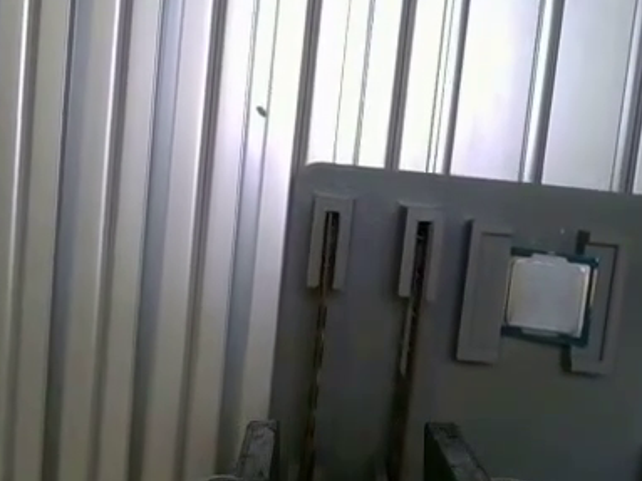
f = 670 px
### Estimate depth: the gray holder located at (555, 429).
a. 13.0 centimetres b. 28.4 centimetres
b

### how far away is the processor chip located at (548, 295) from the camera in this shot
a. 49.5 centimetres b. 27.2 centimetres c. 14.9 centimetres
b

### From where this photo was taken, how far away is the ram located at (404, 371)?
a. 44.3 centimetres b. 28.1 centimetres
b

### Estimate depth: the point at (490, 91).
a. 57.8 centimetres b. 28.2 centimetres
b

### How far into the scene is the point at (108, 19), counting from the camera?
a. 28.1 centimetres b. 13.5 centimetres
a

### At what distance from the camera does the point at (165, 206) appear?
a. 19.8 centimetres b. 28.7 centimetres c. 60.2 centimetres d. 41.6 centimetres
b

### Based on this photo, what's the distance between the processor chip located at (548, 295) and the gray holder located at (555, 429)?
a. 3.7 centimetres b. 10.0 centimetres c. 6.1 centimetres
c

